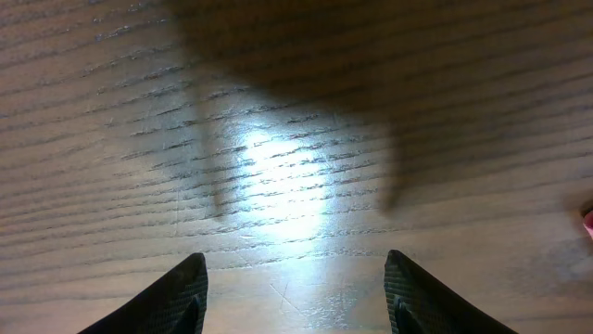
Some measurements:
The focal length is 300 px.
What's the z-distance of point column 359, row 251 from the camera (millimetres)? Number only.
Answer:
118
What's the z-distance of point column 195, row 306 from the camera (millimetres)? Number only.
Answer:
84
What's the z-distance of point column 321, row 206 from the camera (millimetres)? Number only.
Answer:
106
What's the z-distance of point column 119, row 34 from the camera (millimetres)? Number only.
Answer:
75
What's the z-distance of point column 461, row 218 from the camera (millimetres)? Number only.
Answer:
109
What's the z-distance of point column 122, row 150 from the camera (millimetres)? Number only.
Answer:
93
